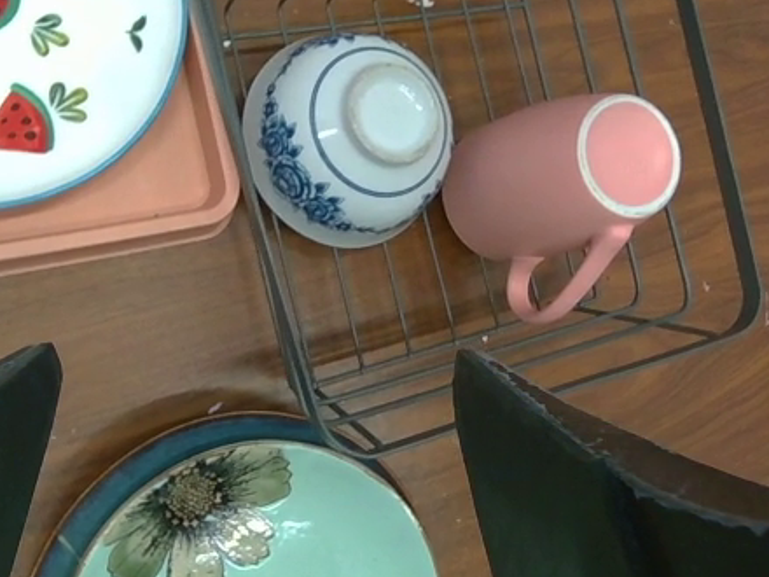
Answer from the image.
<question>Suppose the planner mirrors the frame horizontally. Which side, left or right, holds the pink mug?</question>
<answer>left</answer>
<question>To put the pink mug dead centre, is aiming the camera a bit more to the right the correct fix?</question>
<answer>yes</answer>
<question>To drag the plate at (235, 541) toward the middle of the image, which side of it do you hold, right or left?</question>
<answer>right</answer>
